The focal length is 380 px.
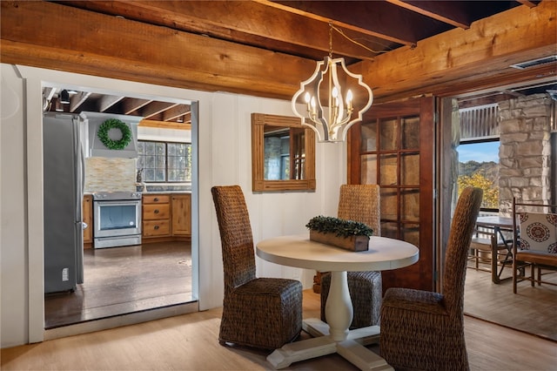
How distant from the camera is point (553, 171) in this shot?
488 centimetres

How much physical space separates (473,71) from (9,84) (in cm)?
338

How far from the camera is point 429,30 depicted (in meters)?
3.05

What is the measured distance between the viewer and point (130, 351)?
2619mm

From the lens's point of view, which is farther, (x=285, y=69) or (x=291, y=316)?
(x=285, y=69)

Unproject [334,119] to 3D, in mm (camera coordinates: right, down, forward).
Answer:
(347, -407, 2379)

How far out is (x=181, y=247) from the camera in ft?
21.1

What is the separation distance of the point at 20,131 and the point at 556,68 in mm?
3813

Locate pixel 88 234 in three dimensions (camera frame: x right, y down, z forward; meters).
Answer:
(-3.08, 0.80, 6.23)

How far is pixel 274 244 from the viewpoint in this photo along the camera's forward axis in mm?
2592

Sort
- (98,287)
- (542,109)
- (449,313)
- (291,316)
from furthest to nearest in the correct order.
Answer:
(542,109) → (98,287) → (291,316) → (449,313)

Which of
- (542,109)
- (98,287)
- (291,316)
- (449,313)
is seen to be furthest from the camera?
(542,109)

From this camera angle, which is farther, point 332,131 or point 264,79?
point 264,79

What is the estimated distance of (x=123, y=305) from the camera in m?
3.35

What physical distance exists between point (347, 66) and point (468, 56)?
1.34 meters

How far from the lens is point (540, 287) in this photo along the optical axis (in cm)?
416

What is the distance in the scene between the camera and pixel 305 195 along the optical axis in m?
4.16

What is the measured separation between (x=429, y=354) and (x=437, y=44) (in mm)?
2214

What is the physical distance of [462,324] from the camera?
7.06 ft

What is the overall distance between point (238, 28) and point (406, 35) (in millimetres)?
1314

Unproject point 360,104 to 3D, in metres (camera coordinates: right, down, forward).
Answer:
(0.92, -0.90, 4.29)

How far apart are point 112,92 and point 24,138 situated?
728 millimetres

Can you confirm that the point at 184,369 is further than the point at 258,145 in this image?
No
